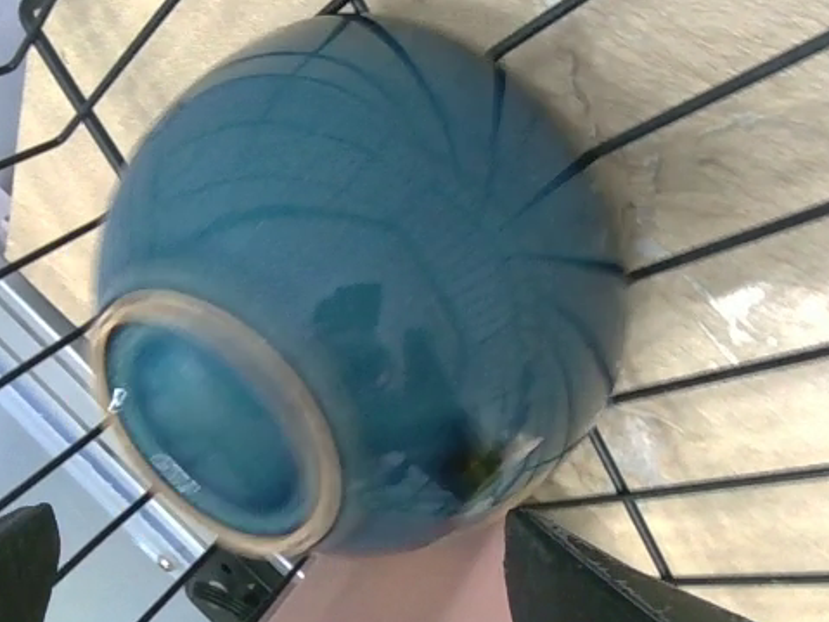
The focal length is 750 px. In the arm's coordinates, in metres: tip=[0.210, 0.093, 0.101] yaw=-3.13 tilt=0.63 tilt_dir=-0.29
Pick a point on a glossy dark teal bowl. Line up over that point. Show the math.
Glossy dark teal bowl: pixel (362, 286)
Going straight down, the gripper lands at: (280, 519)
Offset right in the picture ≈ 0.006 m
Offset up in the picture ≈ 0.046 m
Picture right, in the arm's axes = (cos(yaw), sin(yaw)) = (cos(-3.13), sin(-3.13)) = (-1.000, -0.012)
Picture up, in the arm's axes = (-sin(yaw), cos(yaw)) = (0.012, -1.000)
Move = offset right × picture right + offset up × picture up = 0.006 × (-1.000, -0.012) + 0.046 × (0.012, -1.000) = (-0.005, -0.046) m
Goal = tip + move = (0.210, 0.093) + (-0.005, -0.046) = (0.205, 0.047) m
Length of the move = √((-0.005)² + (-0.046)²) = 0.046 m
Lined up already (within 0.02 m)? 0.046 ≥ 0.02, so no
